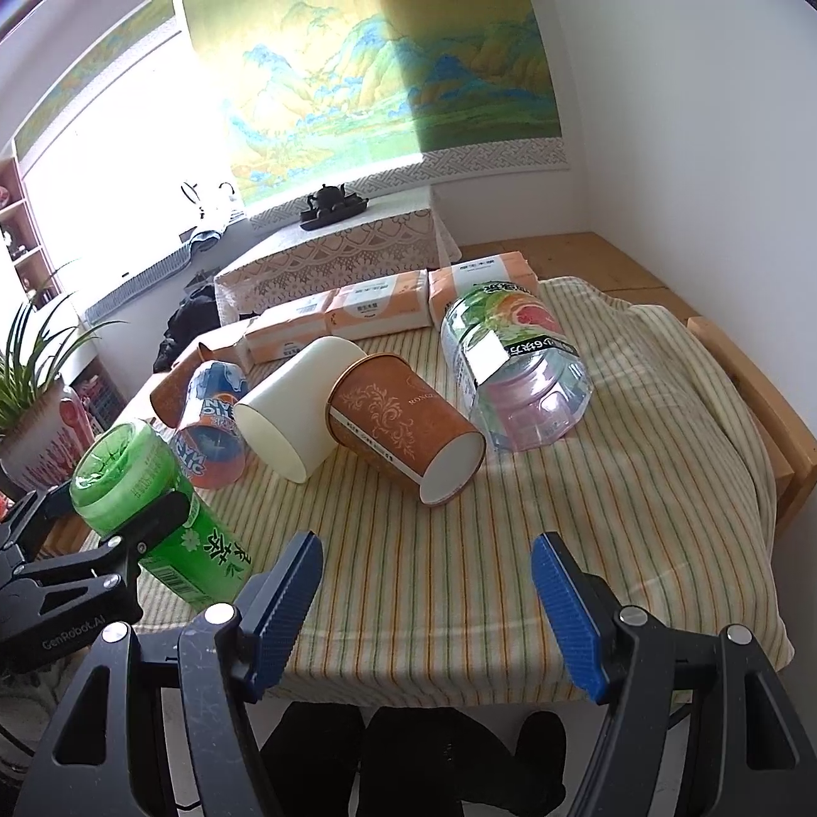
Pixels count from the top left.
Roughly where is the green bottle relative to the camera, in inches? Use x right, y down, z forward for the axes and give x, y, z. [-5.6, 0.6, 5.7]
